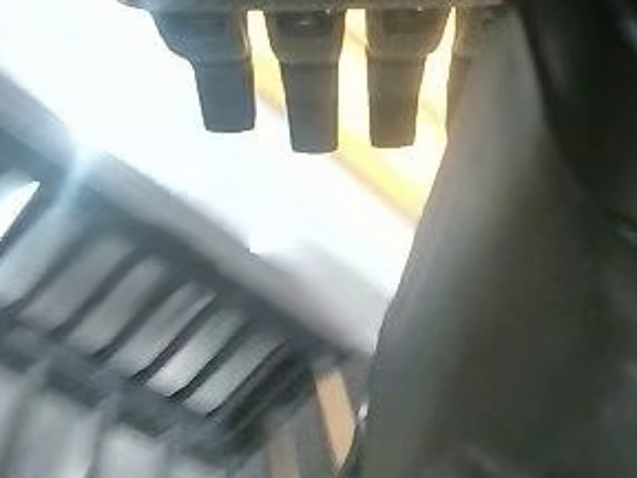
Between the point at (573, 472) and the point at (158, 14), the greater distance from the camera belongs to the point at (158, 14).
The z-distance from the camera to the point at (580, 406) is 0.060 m.
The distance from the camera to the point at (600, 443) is 0.062 m.
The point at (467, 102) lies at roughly 0.063 m from the camera.
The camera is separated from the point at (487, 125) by 0.058 m.
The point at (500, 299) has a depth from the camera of 0.061 m.
